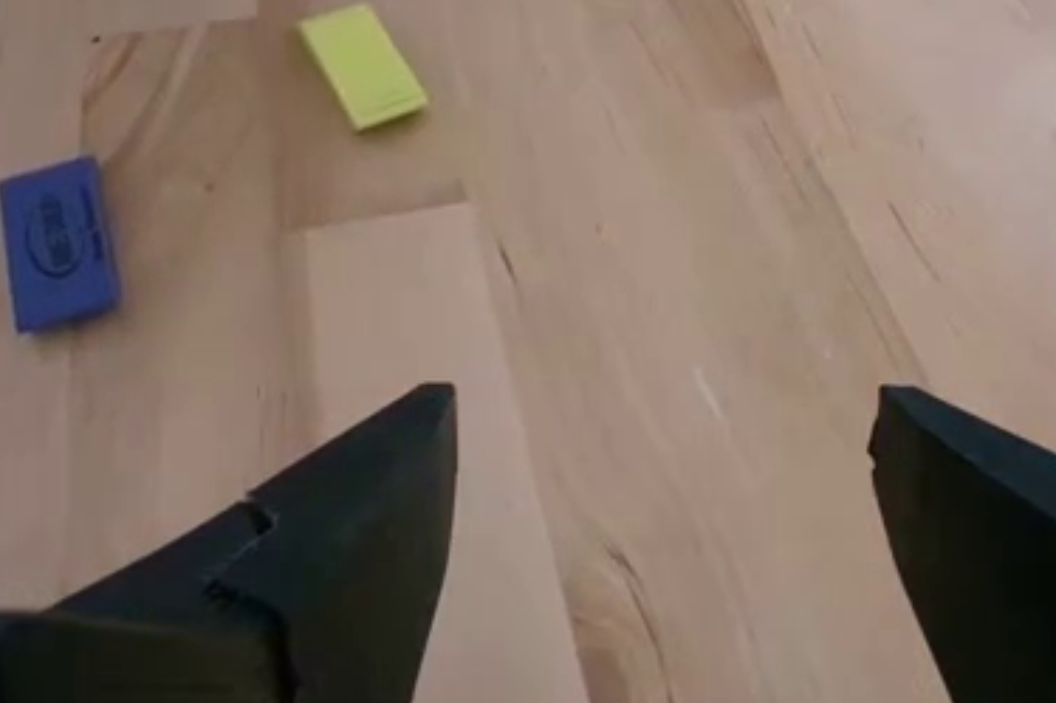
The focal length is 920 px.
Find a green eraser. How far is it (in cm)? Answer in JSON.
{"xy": [348, 40], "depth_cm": 25.3}
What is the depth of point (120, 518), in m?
0.180
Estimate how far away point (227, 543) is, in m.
0.066
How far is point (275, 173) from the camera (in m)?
0.231
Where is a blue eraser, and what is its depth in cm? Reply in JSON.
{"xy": [52, 215], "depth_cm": 21.1}
